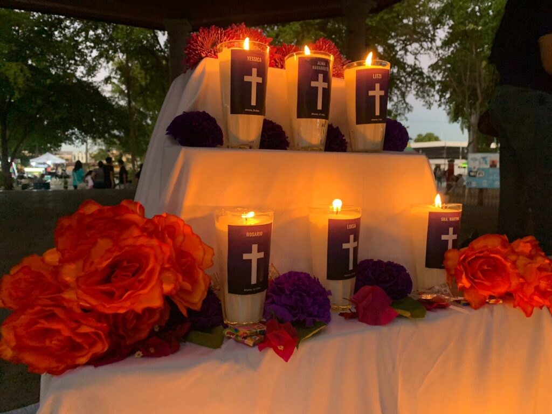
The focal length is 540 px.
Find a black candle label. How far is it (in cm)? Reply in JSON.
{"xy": [248, 258], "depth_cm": 64.2}
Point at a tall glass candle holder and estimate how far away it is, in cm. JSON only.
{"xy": [243, 262], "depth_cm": 64.2}
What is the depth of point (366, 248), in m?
0.826
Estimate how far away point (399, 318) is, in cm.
69.2
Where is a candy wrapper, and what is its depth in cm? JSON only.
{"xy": [247, 330], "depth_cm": 62.8}
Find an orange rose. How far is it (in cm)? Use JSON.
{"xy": [121, 274], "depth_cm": 54.6}
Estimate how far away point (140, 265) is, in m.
0.555
